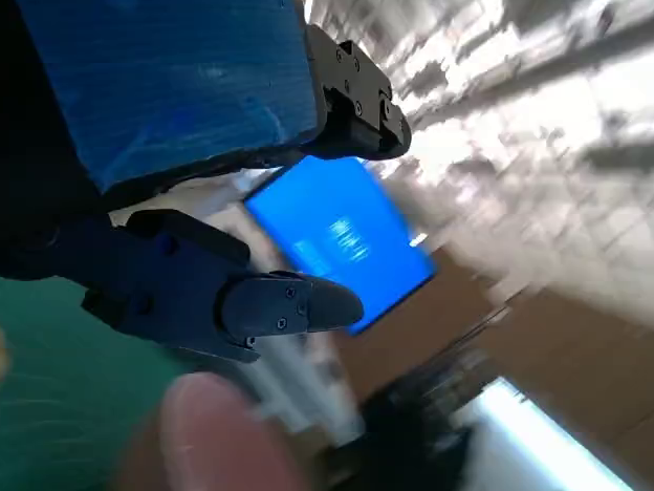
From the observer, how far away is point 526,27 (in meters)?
2.846

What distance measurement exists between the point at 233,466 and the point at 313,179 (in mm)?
892

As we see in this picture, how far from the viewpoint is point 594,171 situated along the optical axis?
9.867ft

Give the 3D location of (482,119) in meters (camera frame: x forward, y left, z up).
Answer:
(3.784, -1.434, 1.164)

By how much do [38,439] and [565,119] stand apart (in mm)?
3514

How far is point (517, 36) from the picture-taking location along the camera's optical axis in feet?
9.688

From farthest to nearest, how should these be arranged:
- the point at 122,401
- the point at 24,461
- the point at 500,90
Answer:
the point at 500,90, the point at 122,401, the point at 24,461

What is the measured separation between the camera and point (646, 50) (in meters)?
2.277

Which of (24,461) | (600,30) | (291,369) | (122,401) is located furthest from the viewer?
(600,30)

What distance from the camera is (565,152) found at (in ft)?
10.367

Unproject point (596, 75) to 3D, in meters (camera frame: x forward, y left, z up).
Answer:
(2.593, -1.712, 1.081)

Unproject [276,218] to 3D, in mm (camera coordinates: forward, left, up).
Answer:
(1197, 147, 77)

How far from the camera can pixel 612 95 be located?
2.573 meters

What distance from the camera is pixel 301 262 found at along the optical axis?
1.217 metres

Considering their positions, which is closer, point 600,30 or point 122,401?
point 122,401

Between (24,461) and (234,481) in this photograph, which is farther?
(234,481)

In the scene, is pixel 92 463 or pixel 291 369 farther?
pixel 291 369

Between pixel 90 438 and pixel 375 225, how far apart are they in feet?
3.217

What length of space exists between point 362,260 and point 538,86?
262.8 centimetres

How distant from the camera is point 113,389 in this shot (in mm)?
390

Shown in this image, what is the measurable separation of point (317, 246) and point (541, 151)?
2909mm

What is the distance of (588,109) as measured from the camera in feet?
9.160

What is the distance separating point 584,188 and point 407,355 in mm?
2024
